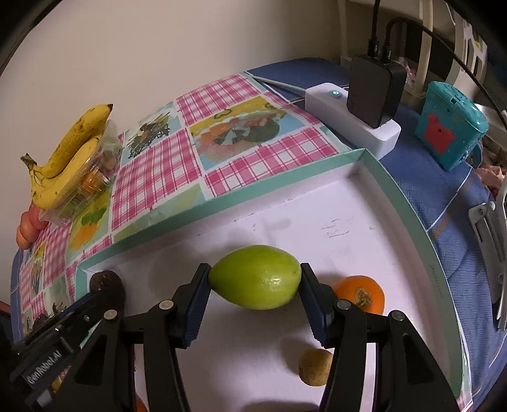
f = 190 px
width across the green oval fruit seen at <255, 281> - 1.9 inches
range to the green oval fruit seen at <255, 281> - 3.6 inches
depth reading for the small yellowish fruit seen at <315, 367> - 3.1 inches
